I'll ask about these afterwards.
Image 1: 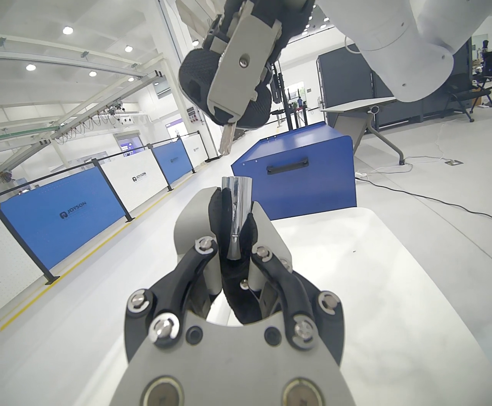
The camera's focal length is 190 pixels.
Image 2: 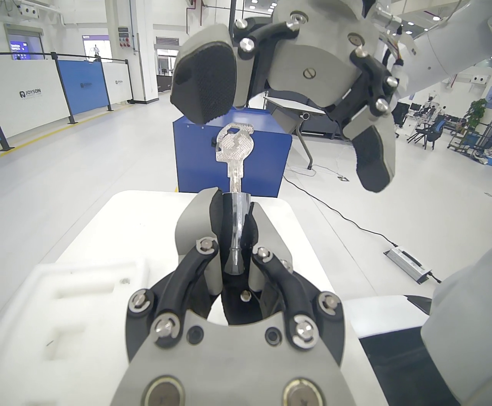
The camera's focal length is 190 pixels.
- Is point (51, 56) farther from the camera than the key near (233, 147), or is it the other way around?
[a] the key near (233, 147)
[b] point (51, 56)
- b
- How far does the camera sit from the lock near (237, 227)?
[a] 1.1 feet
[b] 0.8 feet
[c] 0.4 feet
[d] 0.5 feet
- c
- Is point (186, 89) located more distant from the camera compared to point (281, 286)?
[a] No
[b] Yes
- b
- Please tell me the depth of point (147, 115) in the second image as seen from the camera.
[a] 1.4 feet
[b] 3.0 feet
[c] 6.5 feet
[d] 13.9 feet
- d
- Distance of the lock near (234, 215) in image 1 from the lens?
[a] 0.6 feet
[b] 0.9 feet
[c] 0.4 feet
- c
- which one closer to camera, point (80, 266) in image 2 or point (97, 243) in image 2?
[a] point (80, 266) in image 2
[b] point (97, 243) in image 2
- a
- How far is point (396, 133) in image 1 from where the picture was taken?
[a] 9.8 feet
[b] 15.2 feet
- a
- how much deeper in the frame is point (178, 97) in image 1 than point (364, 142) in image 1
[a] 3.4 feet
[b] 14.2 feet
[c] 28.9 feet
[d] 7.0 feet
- d
